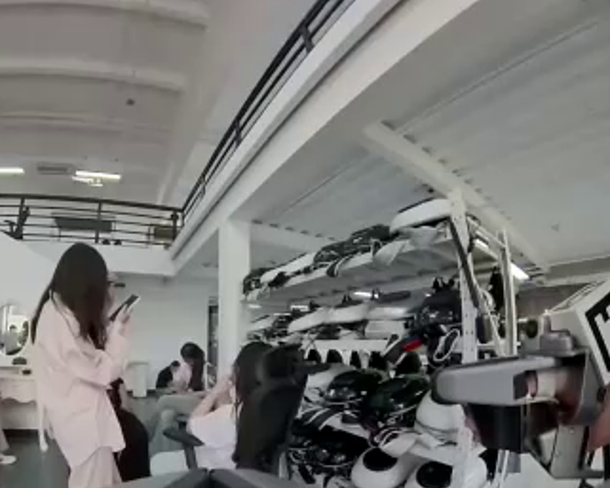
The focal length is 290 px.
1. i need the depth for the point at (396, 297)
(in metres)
roughly 1.59 meters
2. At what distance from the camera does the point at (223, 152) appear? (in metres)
roughly 3.87 meters
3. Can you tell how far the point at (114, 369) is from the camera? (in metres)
roughly 0.85 meters
